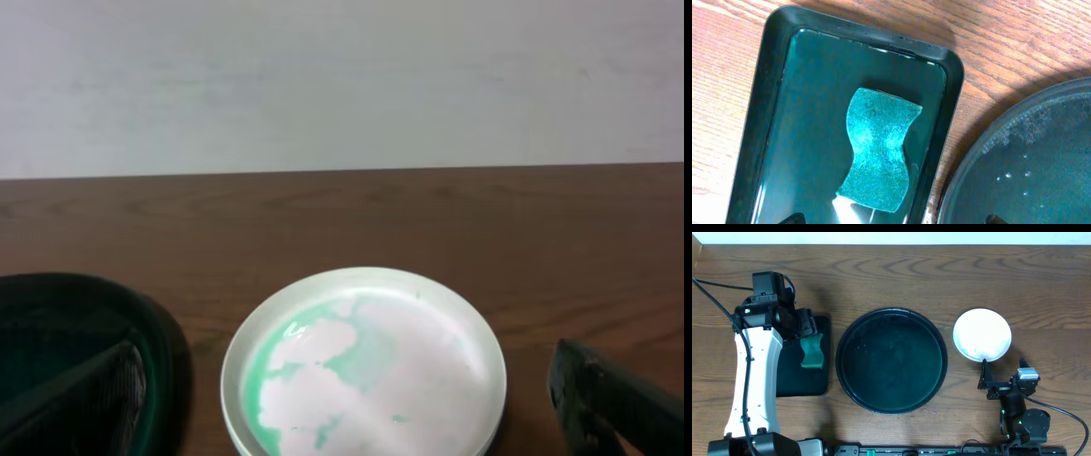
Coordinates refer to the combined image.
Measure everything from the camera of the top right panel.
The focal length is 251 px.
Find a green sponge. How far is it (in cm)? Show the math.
Location: (878, 150)
Endpoints: (867, 207), (887, 93)
Apparent size = √((887 - 867)² + (207 - 93)²) = 116 px
Real size ≈ 12.3 cm
Distance = focal length · real size / apparent size = 251 · 12.3 / 116 = 26.6 cm
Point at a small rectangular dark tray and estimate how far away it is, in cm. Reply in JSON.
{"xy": [747, 155], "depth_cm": 25.2}
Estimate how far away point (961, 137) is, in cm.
28.5
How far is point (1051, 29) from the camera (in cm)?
27.6
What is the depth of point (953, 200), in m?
0.28
